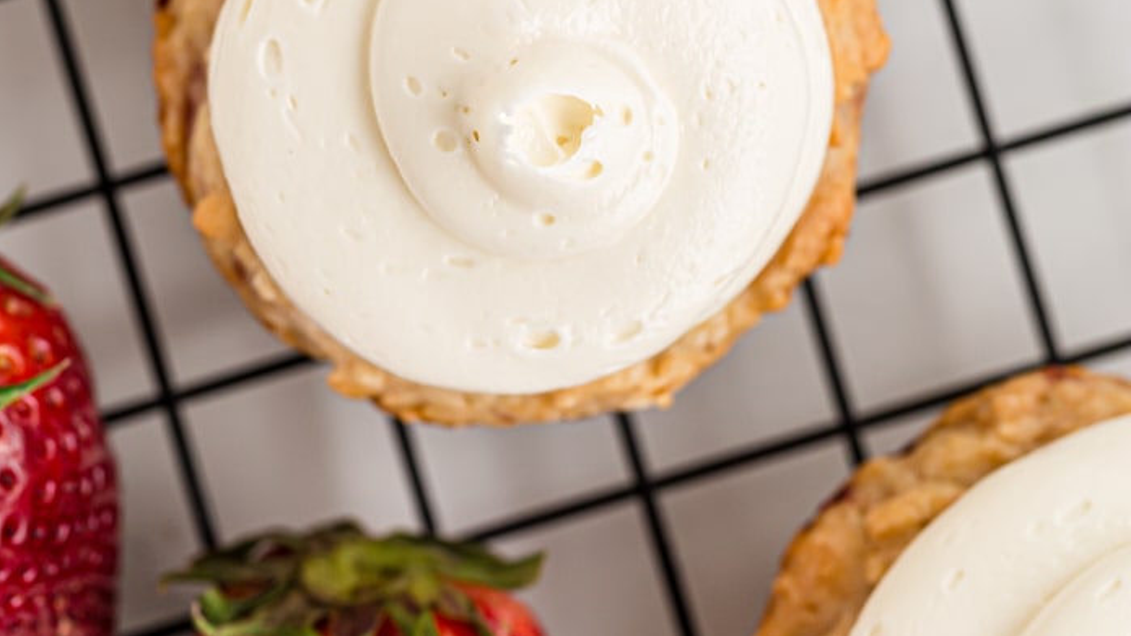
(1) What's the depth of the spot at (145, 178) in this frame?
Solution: approximately 33.6 cm
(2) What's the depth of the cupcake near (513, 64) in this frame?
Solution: approximately 28.0 cm
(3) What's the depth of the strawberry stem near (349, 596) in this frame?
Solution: approximately 31.3 cm
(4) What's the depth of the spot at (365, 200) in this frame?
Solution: approximately 28.8 cm
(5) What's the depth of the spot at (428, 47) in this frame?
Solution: approximately 28.3 cm
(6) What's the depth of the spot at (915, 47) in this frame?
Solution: approximately 33.6 cm
